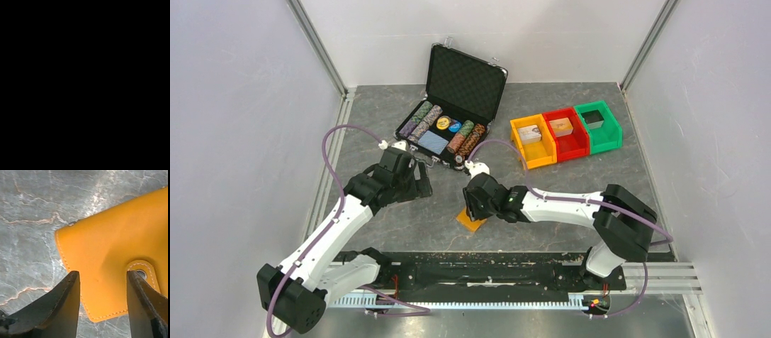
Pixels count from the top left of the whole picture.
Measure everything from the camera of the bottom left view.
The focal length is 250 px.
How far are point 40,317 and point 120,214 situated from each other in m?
0.10

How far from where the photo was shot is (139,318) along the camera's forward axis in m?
0.09

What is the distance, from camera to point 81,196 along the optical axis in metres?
0.19

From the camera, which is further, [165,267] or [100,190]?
[100,190]

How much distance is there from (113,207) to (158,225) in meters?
0.03

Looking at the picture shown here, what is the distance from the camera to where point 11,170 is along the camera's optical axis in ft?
0.67

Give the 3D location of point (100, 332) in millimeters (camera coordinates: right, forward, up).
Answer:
(15, 213, -68)

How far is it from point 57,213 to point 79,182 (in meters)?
0.03

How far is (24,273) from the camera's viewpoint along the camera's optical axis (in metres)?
0.23

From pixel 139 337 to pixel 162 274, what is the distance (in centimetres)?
8.2

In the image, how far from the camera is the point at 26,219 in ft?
0.69

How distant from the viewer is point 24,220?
0.21 metres

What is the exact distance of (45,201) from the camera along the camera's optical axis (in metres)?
0.20

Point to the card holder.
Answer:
[139, 232]

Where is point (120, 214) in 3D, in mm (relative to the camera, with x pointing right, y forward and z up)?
(26, 166, 27)

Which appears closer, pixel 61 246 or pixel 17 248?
pixel 61 246

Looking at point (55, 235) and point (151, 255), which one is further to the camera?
point (55, 235)

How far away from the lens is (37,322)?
0.248 ft
